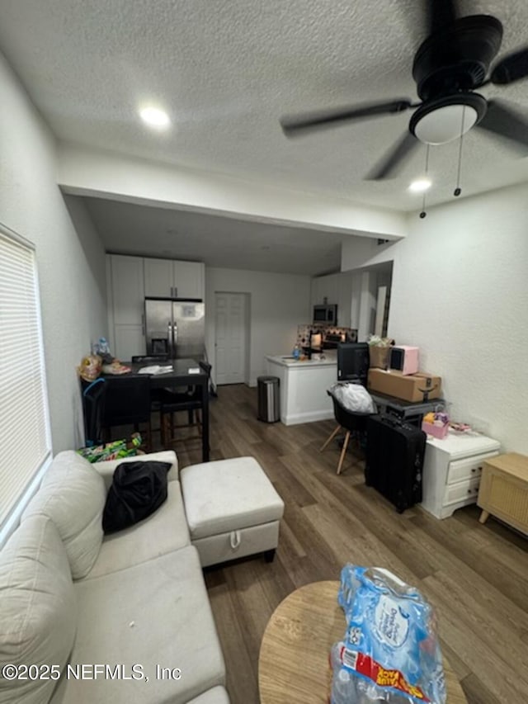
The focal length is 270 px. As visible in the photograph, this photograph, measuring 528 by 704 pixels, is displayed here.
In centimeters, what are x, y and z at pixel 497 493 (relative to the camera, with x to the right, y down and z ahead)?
(175, 106, 206)

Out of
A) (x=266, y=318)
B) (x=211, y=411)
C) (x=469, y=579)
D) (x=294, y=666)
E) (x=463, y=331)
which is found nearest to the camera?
(x=294, y=666)

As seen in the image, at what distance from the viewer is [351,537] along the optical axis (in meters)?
1.97

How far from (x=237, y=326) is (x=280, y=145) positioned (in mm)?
4496

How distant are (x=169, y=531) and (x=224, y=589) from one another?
1.76 ft

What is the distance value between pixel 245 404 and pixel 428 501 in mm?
3140

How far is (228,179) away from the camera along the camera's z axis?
7.52 feet

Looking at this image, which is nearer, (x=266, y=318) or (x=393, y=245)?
(x=393, y=245)

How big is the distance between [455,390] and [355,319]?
182 cm

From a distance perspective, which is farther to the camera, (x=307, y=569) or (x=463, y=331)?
(x=463, y=331)

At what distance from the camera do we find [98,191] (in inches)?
78.0

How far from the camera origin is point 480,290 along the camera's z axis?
250 centimetres

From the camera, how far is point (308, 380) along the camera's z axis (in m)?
4.09

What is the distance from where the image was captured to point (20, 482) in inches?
50.3

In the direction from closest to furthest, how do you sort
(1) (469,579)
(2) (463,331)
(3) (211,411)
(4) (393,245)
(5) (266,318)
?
(1) (469,579) → (2) (463,331) → (4) (393,245) → (3) (211,411) → (5) (266,318)

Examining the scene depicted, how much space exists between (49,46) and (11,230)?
30.2 inches

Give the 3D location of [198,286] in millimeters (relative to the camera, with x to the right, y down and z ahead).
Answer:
(-1189, -1182, 4973)

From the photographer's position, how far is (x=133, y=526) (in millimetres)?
1463

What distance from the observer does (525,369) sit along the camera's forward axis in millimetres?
2217

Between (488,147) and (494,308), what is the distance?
1268 millimetres

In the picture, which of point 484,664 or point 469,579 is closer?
point 484,664

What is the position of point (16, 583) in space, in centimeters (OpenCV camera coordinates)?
(-72, 67, 79)

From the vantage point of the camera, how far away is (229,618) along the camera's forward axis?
4.69ft
